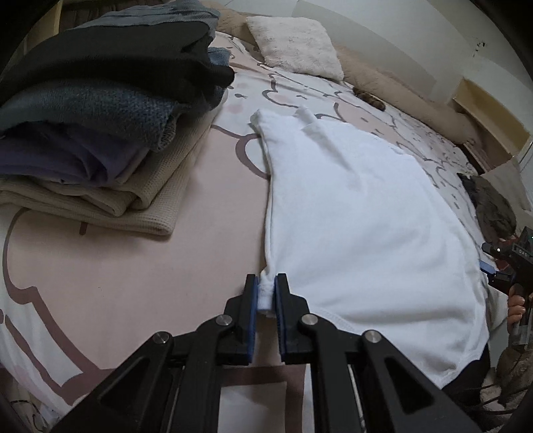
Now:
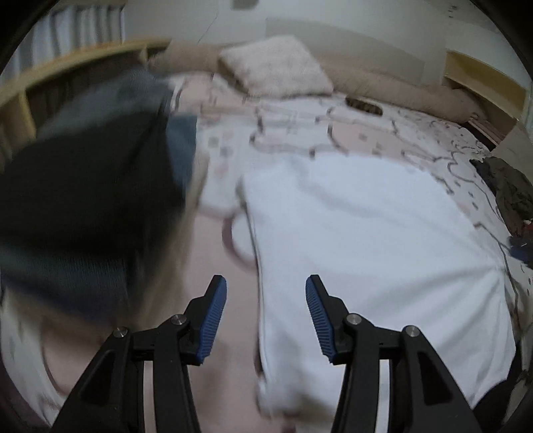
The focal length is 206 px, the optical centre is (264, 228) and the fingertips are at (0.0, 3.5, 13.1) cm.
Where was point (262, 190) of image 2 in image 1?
[276, 123]
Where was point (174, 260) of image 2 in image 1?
[190, 153]
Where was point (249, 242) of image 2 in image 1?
[261, 157]
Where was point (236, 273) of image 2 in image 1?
[247, 173]
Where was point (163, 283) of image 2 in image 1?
[177, 169]
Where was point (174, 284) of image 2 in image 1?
[186, 174]
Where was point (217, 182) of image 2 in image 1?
[231, 114]
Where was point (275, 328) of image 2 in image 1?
[283, 224]
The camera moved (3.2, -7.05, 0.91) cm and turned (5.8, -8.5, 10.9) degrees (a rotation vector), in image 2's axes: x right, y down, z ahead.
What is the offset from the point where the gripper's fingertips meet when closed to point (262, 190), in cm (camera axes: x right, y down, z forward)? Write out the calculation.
Same point in image 1: (276, 123)
Lens distortion: too large to triangulate
Depth by eye ≈ 26.9 cm
Right of the camera = (x − centre x) × depth / focal length = (262 − 264) × 26.9 / 206 = -0.3 cm
Down from the camera = (y − centre y) × depth / focal length = (190 − 228) × 26.9 / 206 = -5.0 cm
From the fingertips = (right, down, depth) − fingertips = (-0.3, -5.0, 26.9) − (0.0, 3.5, 13.1) = (-0.3, -8.5, 13.8) cm
Between the fingers? no
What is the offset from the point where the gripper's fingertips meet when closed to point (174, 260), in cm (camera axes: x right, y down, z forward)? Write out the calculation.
Same point in image 1: (190, 153)
Lens distortion: too large to triangulate
Depth by eye ≈ 18.5 cm
Right of the camera ≈ -8.8 cm
Down from the camera ≈ 3.1 cm
From the fingertips = (right, down, depth) − fingertips = (-8.8, 3.1, 18.5) − (0.0, 3.5, 13.1) = (-8.8, -0.4, 5.4) cm
Between the fingers? no
